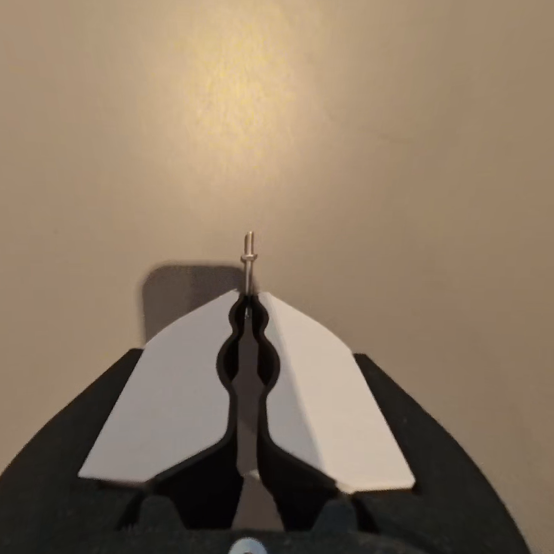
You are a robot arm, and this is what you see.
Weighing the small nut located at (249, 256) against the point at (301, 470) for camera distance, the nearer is the point at (301, 470).
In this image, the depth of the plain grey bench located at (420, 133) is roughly 14.4 centimetres.
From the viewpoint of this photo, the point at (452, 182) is 15.0 centimetres away.
